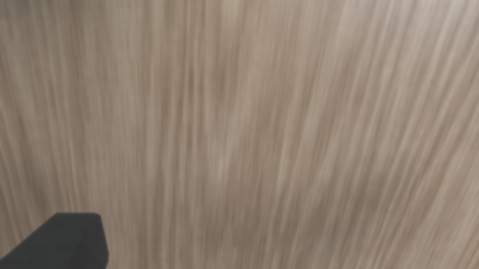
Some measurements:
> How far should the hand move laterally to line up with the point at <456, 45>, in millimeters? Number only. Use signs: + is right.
37
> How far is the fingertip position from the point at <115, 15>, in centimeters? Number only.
6.3
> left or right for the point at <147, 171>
left
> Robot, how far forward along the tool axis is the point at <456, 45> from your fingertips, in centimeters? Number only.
3.1
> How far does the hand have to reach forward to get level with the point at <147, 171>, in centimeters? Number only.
3.2
